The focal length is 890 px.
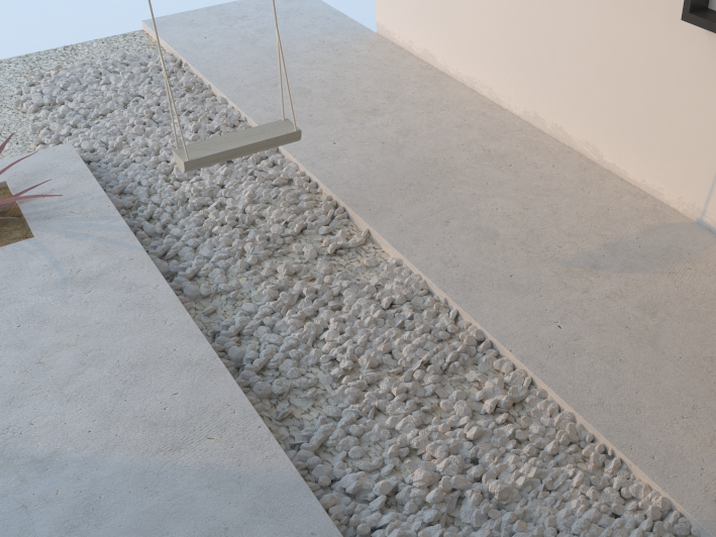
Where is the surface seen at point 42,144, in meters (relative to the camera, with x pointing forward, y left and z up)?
(4.47, 1.49, 0.58)

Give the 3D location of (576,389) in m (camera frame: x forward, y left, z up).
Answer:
(2.70, -0.67, -0.37)

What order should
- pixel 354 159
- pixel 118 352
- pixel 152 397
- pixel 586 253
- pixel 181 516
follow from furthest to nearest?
pixel 354 159 > pixel 586 253 > pixel 118 352 > pixel 152 397 > pixel 181 516

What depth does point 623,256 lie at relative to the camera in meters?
3.29

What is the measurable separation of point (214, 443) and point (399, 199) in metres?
1.57

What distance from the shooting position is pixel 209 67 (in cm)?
513

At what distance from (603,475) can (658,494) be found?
0.17m

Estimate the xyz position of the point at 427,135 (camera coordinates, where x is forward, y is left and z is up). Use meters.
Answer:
(4.25, -0.33, 0.61)

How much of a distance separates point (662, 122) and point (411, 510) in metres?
1.95

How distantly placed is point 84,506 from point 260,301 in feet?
3.70

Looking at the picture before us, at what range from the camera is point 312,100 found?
467 centimetres

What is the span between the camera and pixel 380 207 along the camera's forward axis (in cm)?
372

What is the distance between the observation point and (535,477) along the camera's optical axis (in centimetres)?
242

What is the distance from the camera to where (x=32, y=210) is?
377cm

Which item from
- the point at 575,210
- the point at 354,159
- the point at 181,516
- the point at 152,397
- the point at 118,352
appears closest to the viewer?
the point at 181,516

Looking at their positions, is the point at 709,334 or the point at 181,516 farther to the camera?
the point at 709,334

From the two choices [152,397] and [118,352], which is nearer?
[152,397]

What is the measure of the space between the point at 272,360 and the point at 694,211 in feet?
5.74

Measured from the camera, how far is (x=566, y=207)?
362 centimetres

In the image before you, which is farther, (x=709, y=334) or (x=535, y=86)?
(x=535, y=86)

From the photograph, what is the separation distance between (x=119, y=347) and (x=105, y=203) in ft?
3.30

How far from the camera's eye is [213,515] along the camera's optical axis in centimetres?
230

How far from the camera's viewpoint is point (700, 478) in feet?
7.70
